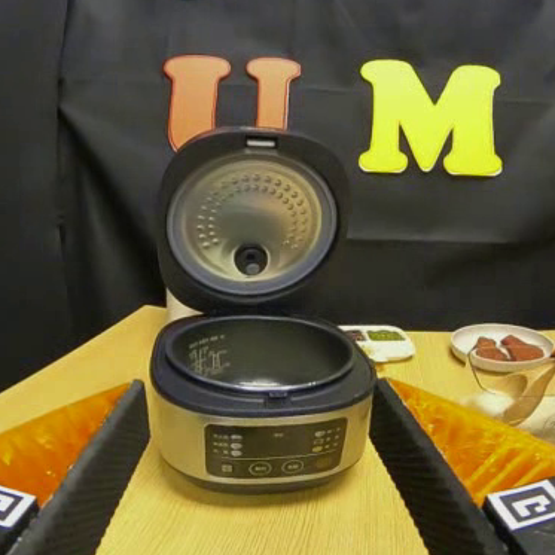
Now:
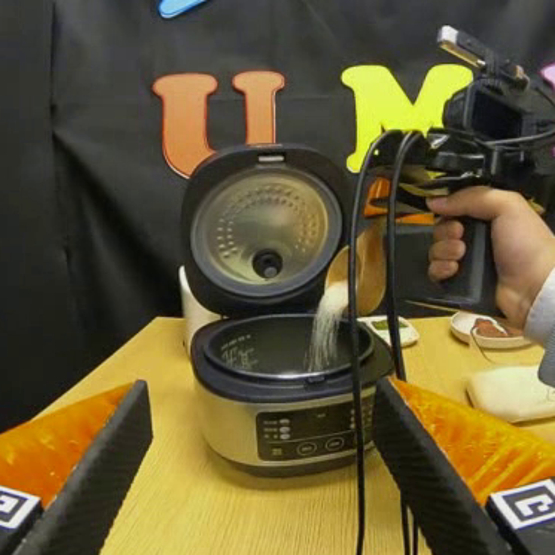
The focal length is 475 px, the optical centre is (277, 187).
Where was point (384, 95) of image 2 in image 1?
[404, 93]
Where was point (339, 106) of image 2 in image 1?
[357, 100]
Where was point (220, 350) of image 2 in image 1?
[187, 349]
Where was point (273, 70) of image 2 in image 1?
[289, 58]
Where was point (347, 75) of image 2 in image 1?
[367, 68]
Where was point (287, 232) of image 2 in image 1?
[275, 227]
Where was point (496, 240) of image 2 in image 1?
moved
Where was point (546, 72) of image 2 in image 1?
out of view
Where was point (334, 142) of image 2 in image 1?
[347, 137]
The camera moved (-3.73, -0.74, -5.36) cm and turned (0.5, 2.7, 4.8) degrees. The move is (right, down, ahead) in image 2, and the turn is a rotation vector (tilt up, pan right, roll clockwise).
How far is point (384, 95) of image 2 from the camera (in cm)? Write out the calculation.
In image 1: (404, 93)
Lens distortion: too large to triangulate
Depth ≈ 109.4 cm
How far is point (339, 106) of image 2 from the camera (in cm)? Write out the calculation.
In image 1: (357, 100)
Lens distortion: too large to triangulate
Depth ≈ 109.8 cm
